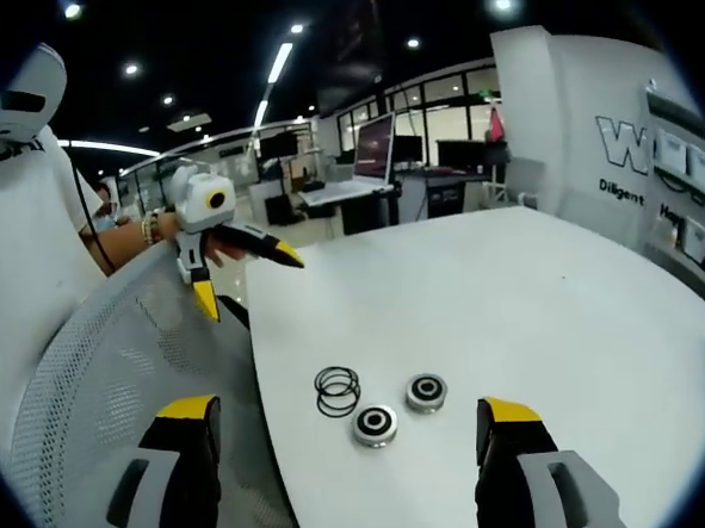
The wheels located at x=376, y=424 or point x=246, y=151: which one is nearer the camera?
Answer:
the wheels located at x=376, y=424
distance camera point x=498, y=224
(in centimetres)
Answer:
approx. 71.8 cm
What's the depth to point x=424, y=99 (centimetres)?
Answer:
approx. 338.5 cm
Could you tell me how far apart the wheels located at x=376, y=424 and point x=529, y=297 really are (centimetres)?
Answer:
approx. 34.6 cm
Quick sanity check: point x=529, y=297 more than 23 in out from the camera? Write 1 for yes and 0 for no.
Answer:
0
